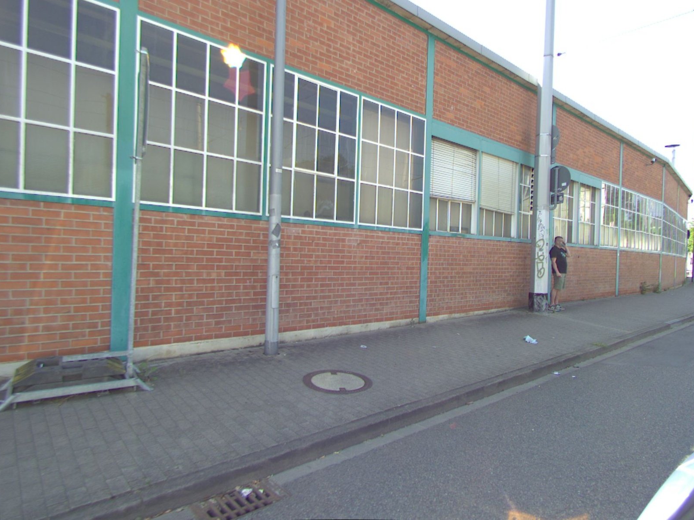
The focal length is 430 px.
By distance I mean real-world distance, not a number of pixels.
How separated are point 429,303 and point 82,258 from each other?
18.4 ft

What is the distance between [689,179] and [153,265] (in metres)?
26.1

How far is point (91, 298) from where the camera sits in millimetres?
4449

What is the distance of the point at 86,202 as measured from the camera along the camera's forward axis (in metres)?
4.38

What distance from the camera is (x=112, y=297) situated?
4.57 m

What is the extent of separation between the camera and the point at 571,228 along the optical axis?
1226cm

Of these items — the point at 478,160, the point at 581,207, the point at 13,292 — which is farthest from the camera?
the point at 581,207

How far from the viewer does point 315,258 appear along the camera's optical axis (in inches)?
247

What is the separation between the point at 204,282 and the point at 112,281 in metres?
1.01

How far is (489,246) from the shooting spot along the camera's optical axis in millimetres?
9191

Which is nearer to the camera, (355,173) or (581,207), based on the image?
(355,173)

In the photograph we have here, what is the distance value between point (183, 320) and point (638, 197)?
1617cm

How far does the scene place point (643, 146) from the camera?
603 inches

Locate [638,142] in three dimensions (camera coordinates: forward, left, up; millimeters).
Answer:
(14777, -10018, 3886)

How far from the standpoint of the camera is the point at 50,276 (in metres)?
4.23

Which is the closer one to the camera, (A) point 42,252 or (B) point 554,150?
(A) point 42,252

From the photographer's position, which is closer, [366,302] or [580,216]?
[366,302]

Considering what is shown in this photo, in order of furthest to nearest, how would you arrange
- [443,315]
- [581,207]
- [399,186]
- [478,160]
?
[581,207] > [478,160] > [443,315] > [399,186]

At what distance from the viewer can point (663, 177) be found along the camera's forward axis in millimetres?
17189

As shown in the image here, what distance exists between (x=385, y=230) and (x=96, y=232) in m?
4.24

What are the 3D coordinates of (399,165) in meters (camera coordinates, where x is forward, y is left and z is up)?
(7.75, -0.95, 1.65)

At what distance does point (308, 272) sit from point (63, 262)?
2.97 m

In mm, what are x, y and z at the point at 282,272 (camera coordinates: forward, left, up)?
(5926, 884, -172)
